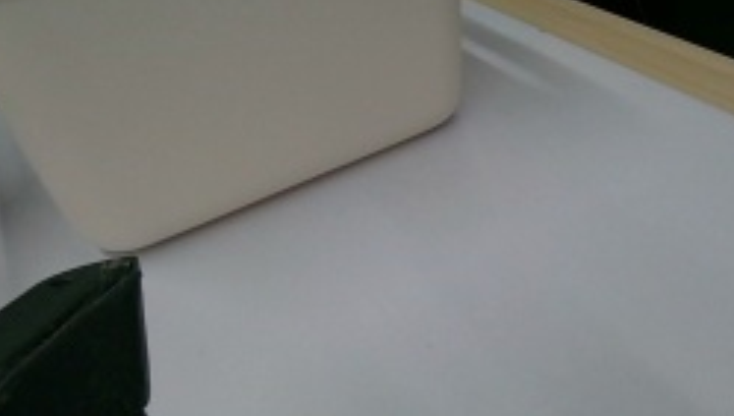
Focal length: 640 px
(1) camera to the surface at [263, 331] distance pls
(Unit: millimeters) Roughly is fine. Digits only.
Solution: 297
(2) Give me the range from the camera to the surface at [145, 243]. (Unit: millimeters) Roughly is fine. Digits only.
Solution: 346
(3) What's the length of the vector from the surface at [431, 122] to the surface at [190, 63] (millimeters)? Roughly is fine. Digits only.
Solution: 153
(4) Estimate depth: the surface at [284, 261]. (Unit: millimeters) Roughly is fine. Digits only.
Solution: 333
